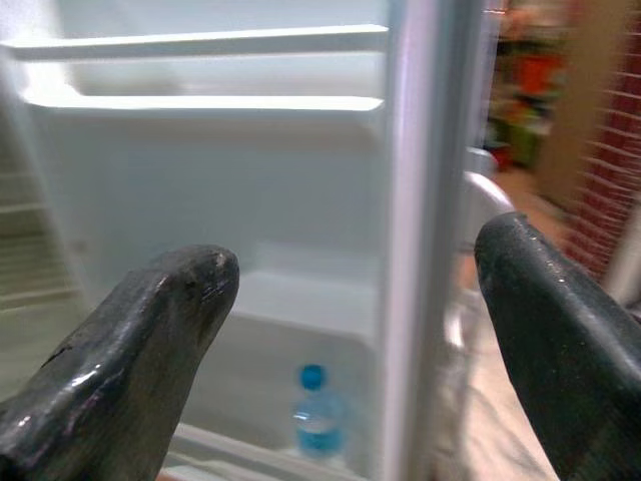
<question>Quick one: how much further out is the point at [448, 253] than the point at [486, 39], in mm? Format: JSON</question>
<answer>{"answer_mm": 75}</answer>
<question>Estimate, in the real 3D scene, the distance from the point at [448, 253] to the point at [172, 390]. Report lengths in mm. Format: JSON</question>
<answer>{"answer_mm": 280}</answer>
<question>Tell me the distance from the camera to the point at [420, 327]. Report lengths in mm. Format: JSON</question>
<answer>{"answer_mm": 361}</answer>
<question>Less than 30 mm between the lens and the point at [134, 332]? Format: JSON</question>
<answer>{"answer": false}</answer>
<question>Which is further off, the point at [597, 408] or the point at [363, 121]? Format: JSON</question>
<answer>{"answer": "point at [363, 121]"}</answer>
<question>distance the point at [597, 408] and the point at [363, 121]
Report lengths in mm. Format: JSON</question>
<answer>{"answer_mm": 267}</answer>
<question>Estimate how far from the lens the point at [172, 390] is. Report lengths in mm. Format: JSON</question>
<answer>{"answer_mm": 73}</answer>
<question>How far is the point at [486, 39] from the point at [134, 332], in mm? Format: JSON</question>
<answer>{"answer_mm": 263}</answer>
